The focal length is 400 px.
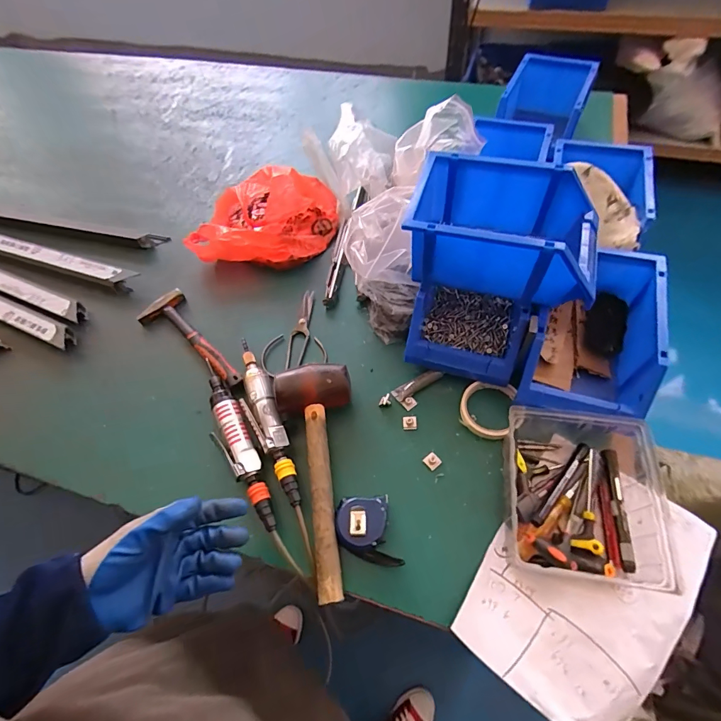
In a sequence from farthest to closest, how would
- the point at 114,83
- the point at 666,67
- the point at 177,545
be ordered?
the point at 666,67 → the point at 114,83 → the point at 177,545

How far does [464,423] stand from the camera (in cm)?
57.7

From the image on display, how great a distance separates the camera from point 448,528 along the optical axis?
52.6cm

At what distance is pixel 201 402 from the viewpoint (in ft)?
2.119

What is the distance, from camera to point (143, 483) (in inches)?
23.94

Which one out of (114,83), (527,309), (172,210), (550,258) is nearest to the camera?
(550,258)

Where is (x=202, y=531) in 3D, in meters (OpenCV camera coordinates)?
(-0.162, 0.177, 0.408)

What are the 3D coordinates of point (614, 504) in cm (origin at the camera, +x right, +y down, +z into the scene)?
(32.0, 18.1, 49.7)

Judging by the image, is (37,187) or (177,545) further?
(37,187)

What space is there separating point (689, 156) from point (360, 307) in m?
2.110

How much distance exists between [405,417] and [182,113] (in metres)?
1.102

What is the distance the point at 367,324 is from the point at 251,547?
1.294 feet

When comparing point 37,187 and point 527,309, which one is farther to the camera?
point 37,187

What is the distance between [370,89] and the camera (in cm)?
110.4

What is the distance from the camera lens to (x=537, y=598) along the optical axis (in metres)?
0.472

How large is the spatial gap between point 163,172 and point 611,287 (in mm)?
1021

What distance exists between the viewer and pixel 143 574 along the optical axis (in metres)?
0.354

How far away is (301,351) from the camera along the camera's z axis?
0.687 metres

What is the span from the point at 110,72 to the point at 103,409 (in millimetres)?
1184

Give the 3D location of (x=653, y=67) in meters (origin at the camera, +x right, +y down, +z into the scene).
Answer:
(1.157, -1.154, 1.559)

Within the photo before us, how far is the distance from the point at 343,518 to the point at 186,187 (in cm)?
86.4

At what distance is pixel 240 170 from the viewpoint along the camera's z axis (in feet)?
3.144

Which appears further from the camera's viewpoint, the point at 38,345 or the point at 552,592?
the point at 38,345
